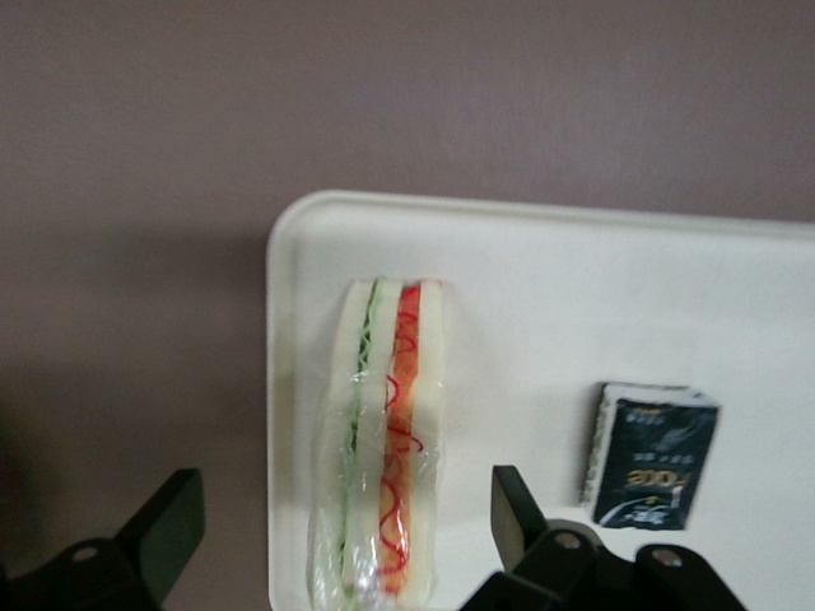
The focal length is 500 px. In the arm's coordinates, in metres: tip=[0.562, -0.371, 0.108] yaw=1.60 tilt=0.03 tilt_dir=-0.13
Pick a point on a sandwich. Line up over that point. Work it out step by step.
Sandwich: pixel (382, 439)
Where the gripper would land: (381, 415)
Offset right in the image ≈ 0.000 m
Offset up in the image ≈ -0.009 m
Image right, in the arm's axes = (cos(yaw), sin(yaw)) = (cos(1.60), sin(1.60)) = (-0.029, 1.000)
Image up, in the arm's axes = (-sin(yaw), cos(yaw)) = (-1.000, -0.029)
Move = offset right * image right + offset up * image up = 0.000 * (-0.029, 1.000) + (-0.009) * (-1.000, -0.029) = (0.009, 0.000) m
Goal = tip + move = (0.562, -0.371) + (0.009, 0.000) = (0.571, -0.371) m
Distance to move = sqrt(0.009^2 + 0.000^2) = 0.009 m
Lined up already (within 0.02 m)? 0.009 < 0.02, so yes
